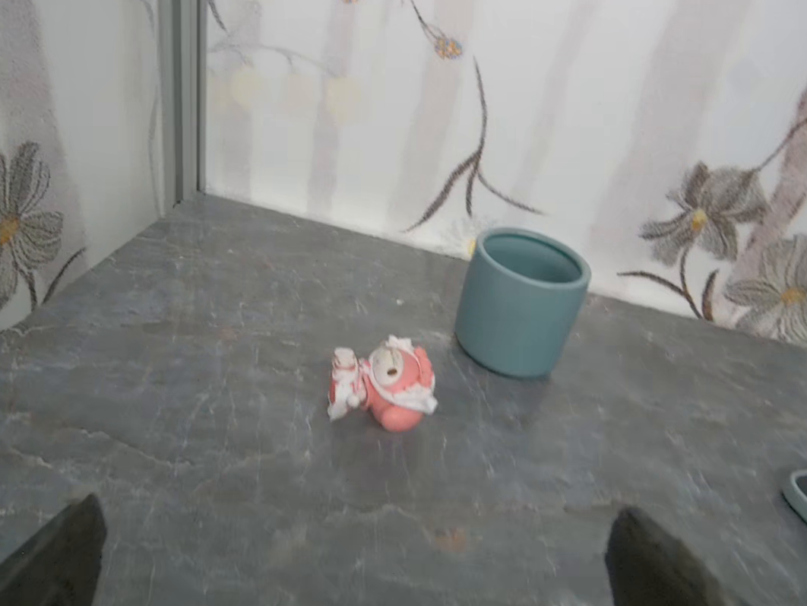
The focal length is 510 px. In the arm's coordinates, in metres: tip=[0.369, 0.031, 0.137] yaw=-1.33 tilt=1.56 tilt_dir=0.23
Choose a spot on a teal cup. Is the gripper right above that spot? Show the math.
Teal cup: pixel (520, 311)
Going straight down, the gripper lands: below the picture
Error right in the picture: about 0.121 m
Error up in the picture: about 0.203 m
Picture right, in the arm's axes = (cos(yaw), sin(yaw)) = (cos(-1.33), sin(-1.33)) = (0.238, -0.971)
Picture up, in the arm's axes = (-sin(yaw), cos(yaw)) = (0.971, 0.238)
Move = error right * picture right + error up * picture up = 0.121 * (0.238, -0.971) + 0.203 * (0.971, 0.238) = (0.226, -0.069) m
Target = tip + move = (0.369, 0.031) + (0.226, -0.069) = (0.595, -0.038) m
Distance to move = sqrt(0.226^2 + (-0.069)^2) = 0.236 m
Lined up (within 0.02 m)? 0.236 >= 0.02, so no
